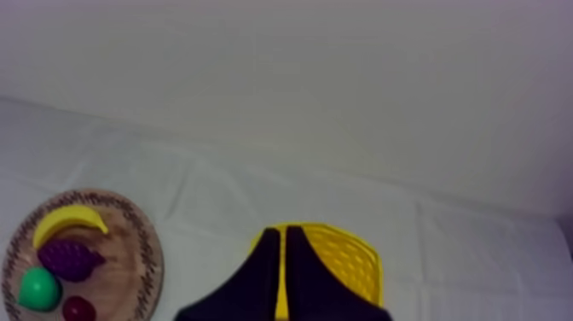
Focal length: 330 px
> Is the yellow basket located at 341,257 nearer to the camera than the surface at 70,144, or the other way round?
the yellow basket located at 341,257
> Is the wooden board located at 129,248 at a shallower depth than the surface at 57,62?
yes
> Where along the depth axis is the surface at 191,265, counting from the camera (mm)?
475 millimeters
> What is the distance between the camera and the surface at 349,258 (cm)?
46.9 centimeters
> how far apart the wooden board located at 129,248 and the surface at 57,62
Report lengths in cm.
45.7 centimeters
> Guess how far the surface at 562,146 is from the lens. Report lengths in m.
0.494 meters
